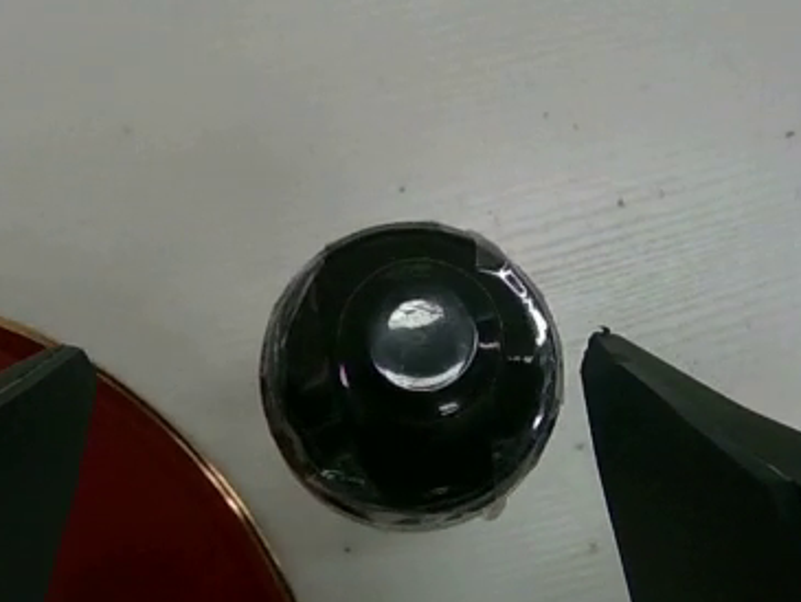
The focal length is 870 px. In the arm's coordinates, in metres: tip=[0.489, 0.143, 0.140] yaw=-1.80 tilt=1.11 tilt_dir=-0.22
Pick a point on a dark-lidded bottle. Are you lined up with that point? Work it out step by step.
Dark-lidded bottle: at (411, 374)
Spot straight below the gripper: (334, 361)
Offset right in the image ≈ 0.013 m
Offset up in the image ≈ -0.003 m
Image right, in the arm's axes = (cos(yaw), sin(yaw)) = (cos(-1.80), sin(-1.80)) = (-0.227, -0.974)
Image up, in the arm's axes = (-sin(yaw), cos(yaw)) = (0.974, -0.227)
Move = offset right × image right + offset up × image up = 0.013 × (-0.227, -0.974) + (-0.003) × (0.974, -0.227) = (-0.006, -0.012) m
New position = tip + move = (0.489, 0.143) + (-0.006, -0.012) = (0.483, 0.131) m
Length of the move = √((-0.006)² + (-0.012)²) = 0.013 m
Lined up (within 0.02 m)? 0.013 < 0.02, so yes
